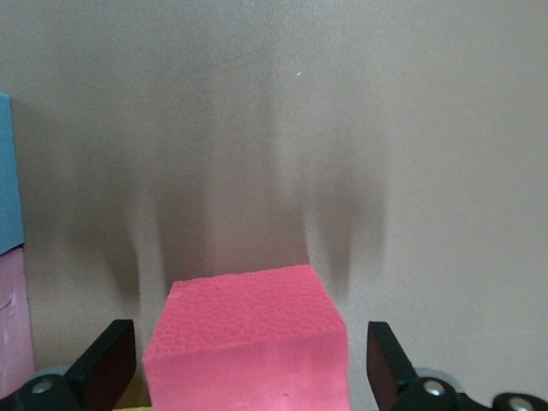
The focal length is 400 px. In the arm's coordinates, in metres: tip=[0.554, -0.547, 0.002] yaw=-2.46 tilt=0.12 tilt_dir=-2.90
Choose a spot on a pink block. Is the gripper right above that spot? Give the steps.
Pink block: pixel (244, 353)
Spot straight below the gripper: (250, 343)
Error right in the picture ≈ -0.003 m
Error up in the picture ≈ 0.025 m, ignoring height (the point only appears below the landing spot because of the viewpoint)
Picture right, in the arm's axes = (cos(yaw), sin(yaw)) = (cos(-2.46), sin(-2.46)) = (-0.777, -0.630)
Picture up, in the arm's axes = (-sin(yaw), cos(yaw)) = (0.630, -0.777)
Move = error right * picture right + error up * picture up = -0.003 * (-0.777, -0.630) + 0.025 * (0.630, -0.777) = (0.018, -0.018) m
Target = tip + move = (0.554, -0.547) + (0.018, -0.018) = (0.572, -0.565) m
Distance to move = sqrt(0.018^2 + (-0.018)^2) = 0.025 m
Lined up (within 0.02 m)? 0.025 >= 0.02, so no
